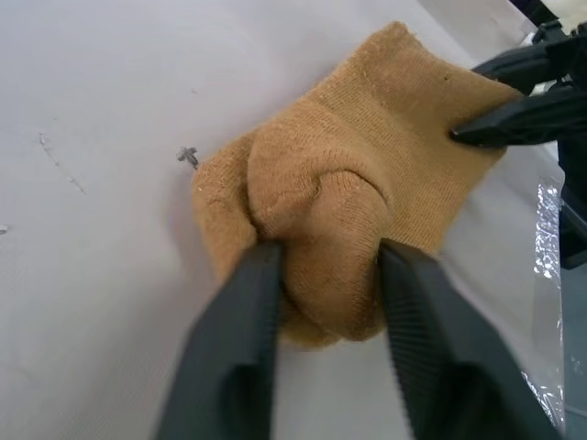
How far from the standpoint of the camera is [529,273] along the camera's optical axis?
0.620 ft

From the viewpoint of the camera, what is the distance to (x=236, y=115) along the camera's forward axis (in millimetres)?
134

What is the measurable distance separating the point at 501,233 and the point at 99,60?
0.198 m

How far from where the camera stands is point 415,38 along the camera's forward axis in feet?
0.514

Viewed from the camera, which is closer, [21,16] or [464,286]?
[21,16]

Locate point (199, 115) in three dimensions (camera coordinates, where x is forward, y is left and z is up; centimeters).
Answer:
(12.4, 3.2, 3.6)

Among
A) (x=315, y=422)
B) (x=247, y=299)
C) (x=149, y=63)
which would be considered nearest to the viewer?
(x=247, y=299)

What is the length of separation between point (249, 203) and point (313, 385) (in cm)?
5.2

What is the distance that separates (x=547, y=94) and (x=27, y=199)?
0.664ft

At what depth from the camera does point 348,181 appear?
0.307 feet

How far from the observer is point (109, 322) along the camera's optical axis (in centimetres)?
8.3

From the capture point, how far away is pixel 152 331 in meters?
0.086

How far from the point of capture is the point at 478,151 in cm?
16.5

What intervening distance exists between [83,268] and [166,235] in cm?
2.1

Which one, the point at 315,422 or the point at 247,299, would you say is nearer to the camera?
the point at 247,299

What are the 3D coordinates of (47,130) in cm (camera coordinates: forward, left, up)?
(9.7, 6.7, 2.5)

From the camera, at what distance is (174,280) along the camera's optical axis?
0.305 ft

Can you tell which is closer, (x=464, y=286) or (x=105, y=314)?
(x=105, y=314)

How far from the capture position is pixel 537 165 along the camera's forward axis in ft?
0.843

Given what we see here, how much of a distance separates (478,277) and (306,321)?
0.108 meters

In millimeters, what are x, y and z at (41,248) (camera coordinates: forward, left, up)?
(84, 59, -6)

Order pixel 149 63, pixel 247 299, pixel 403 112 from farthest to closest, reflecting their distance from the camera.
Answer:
pixel 403 112, pixel 149 63, pixel 247 299

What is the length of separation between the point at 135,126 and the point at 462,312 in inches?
4.00
